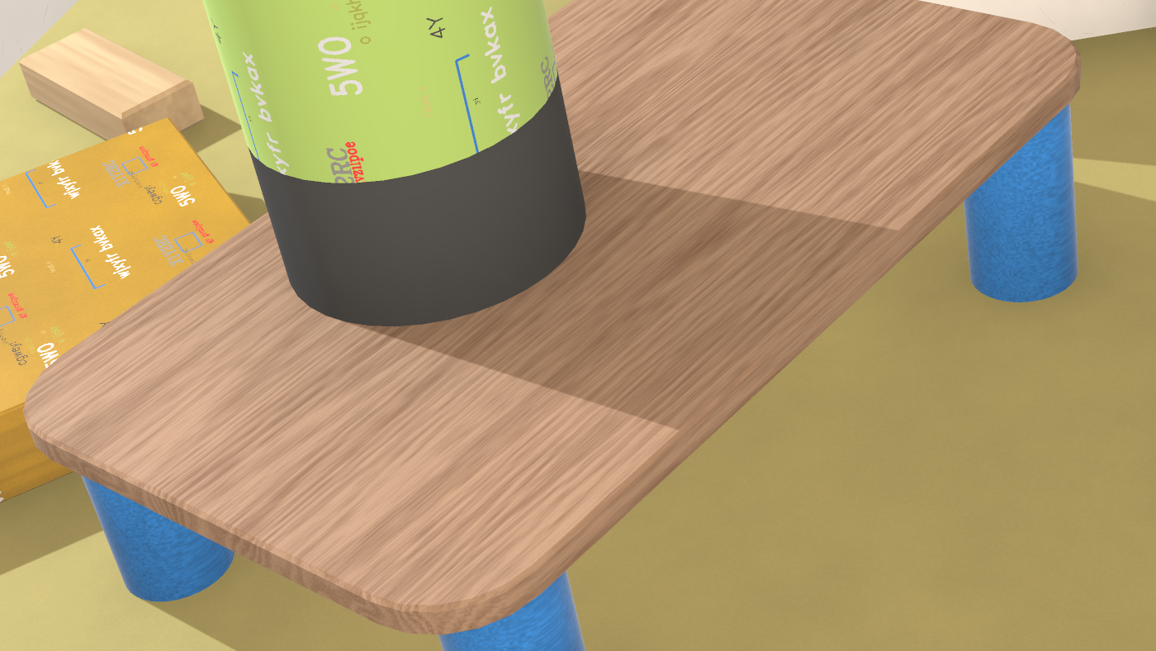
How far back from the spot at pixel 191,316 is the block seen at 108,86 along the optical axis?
21.8 centimeters
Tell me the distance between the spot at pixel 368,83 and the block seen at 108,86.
30.1 centimeters
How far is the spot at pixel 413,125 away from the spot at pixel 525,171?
3.3 centimeters
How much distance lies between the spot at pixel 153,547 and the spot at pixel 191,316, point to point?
5.7 centimeters
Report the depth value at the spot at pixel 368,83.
45.8 centimeters
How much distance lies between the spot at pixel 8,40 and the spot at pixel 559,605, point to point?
84.4 centimeters
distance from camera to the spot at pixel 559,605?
42.9 centimeters
